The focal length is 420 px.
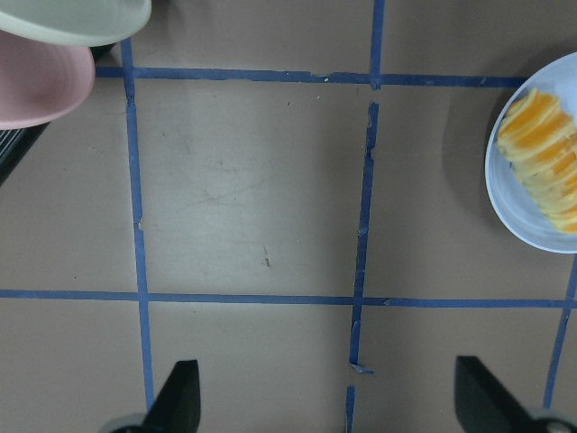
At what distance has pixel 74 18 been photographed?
29.5 centimetres

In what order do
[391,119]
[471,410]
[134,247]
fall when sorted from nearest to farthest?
1. [471,410]
2. [391,119]
3. [134,247]

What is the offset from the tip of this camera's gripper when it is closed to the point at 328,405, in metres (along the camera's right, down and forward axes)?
(0.034, 0.171, 0.350)

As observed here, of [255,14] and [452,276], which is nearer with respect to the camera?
[255,14]

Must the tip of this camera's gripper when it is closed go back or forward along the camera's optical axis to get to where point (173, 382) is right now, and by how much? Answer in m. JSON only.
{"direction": "back", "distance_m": 0.032}

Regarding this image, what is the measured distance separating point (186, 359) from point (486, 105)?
0.43 m

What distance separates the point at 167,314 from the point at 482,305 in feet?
1.18

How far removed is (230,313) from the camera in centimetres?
47.7

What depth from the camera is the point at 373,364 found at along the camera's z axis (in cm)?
49.6

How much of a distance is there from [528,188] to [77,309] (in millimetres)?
502

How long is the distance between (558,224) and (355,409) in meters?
0.31

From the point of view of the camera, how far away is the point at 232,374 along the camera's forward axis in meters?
0.50

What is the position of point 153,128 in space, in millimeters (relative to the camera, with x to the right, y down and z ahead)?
(-138, -90, 421)

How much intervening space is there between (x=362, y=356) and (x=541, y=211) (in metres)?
0.25

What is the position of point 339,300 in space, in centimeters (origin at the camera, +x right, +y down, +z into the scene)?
(5.5, 9.4, 47.4)

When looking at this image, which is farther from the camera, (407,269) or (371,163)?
(407,269)

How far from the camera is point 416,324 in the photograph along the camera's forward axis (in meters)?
0.48

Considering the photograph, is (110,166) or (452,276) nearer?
(110,166)

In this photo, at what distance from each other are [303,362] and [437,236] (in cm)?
21.2

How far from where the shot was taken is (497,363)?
497 millimetres

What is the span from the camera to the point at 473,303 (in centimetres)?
47.6

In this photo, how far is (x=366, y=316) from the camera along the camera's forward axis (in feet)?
1.57

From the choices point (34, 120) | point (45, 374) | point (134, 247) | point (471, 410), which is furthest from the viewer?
point (45, 374)

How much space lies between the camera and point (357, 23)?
1.300 ft

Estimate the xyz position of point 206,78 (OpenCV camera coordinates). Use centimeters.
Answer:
(-8.3, -13.7, 40.9)

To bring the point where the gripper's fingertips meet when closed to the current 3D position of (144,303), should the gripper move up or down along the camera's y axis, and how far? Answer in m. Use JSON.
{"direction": "down", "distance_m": 0.039}

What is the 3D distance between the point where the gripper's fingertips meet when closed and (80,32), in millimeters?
267
